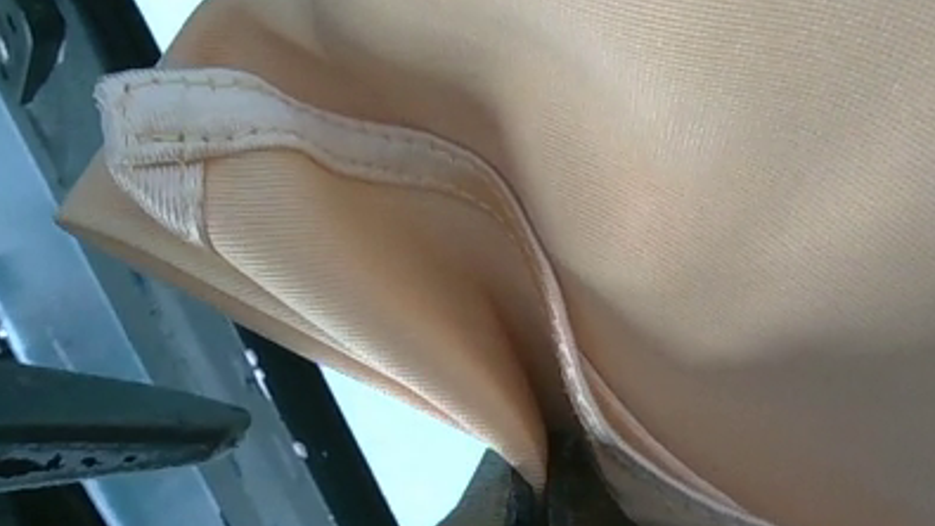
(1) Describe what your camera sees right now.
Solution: A large piece of tan or peach fabric fills most of the view, with a folded corner and a pale stitched edge running across it. Behind it on the left are grey-blue metallic-looking surfaces and dark strips, with a bright pale area beyond. A dark, worn-looking pointed part reaches in from the lower left, and another dark part meets the cloth at the bottom.
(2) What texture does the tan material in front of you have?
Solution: Fine, ribbed weave
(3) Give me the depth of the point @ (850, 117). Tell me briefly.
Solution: Estimated at 8.5 centimeters.
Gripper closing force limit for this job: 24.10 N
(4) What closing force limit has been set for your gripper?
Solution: 24.10 N
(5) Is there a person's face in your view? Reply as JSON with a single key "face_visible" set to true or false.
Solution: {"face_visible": false}
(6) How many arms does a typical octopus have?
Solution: Eight arms
